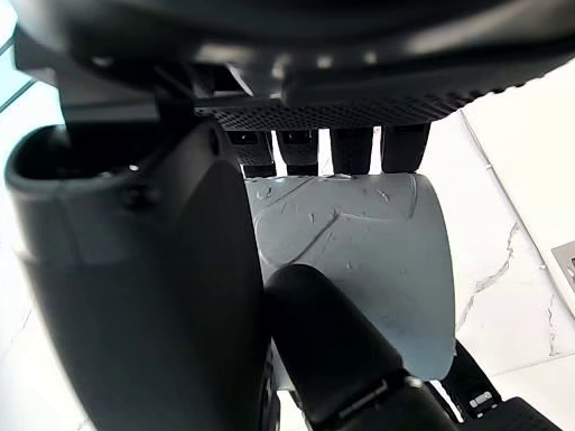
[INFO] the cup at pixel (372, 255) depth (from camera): 4.4 inches
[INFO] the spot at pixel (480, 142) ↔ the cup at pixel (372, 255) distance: 25.9 inches
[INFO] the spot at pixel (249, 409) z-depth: 2.4 inches
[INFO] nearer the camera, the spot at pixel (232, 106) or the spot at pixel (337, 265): The spot at pixel (232, 106)
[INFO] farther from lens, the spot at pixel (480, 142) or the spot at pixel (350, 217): The spot at pixel (480, 142)
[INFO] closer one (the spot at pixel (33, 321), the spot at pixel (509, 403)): The spot at pixel (509, 403)
